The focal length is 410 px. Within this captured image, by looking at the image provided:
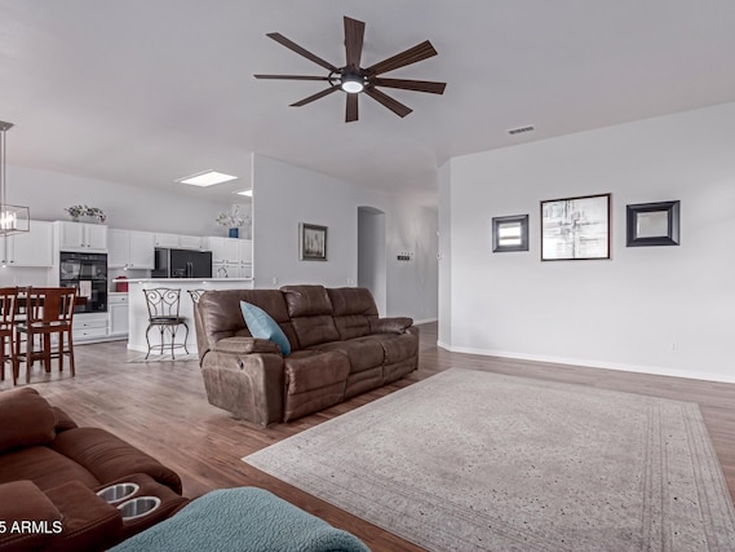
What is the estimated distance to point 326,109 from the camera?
4.47 m

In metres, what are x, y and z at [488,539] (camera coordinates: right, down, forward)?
(0.51, 1.11, 1.70)

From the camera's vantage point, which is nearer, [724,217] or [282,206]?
[724,217]

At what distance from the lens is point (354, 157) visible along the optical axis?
6.26 meters

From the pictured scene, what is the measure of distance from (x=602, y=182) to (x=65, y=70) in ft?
18.7

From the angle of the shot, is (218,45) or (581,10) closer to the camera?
(581,10)

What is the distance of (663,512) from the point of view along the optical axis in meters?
1.86

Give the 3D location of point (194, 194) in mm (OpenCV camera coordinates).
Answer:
(-3675, -1732, 8852)

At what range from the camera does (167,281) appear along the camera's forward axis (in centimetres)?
598

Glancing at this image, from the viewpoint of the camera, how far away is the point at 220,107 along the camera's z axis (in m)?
4.48

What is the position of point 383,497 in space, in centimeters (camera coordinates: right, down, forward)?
(8, 111, 205)

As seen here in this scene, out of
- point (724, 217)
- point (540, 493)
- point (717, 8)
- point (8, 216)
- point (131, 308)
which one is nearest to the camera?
point (540, 493)

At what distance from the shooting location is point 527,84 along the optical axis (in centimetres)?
382

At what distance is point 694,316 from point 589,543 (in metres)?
3.86

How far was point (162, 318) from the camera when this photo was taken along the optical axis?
5.70m

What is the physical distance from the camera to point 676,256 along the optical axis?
4456 millimetres

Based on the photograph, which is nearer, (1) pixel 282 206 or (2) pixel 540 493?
(2) pixel 540 493

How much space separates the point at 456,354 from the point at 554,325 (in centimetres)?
138

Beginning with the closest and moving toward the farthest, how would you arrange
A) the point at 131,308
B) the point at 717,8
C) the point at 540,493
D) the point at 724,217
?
the point at 540,493 → the point at 717,8 → the point at 724,217 → the point at 131,308

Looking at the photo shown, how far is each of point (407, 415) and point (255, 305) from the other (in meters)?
1.65

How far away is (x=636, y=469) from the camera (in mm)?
2262

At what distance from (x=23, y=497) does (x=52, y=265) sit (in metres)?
7.87

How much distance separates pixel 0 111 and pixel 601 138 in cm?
688
